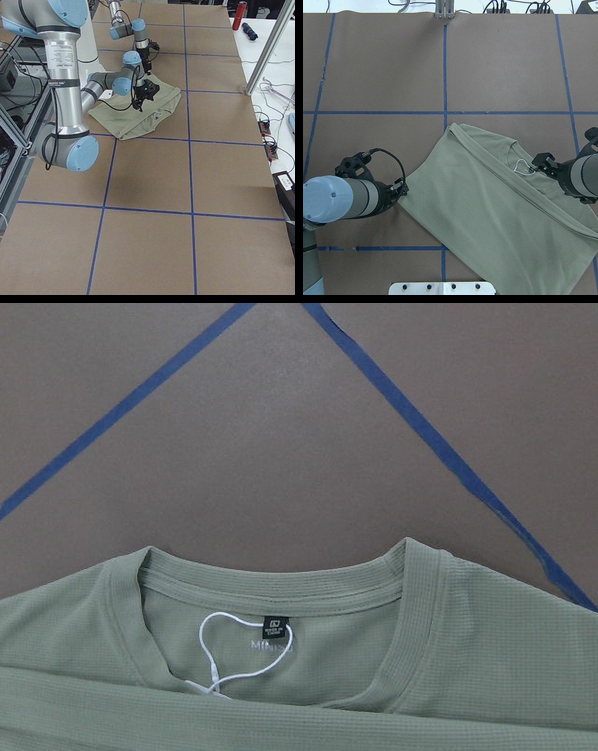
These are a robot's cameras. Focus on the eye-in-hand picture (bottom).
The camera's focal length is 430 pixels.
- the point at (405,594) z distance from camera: 25 centimeters.
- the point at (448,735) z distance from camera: 23 centimeters.
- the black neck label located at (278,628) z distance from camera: 26 centimeters.
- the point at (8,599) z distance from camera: 29 centimeters.
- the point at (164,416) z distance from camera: 29 centimeters.
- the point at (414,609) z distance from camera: 25 centimeters.
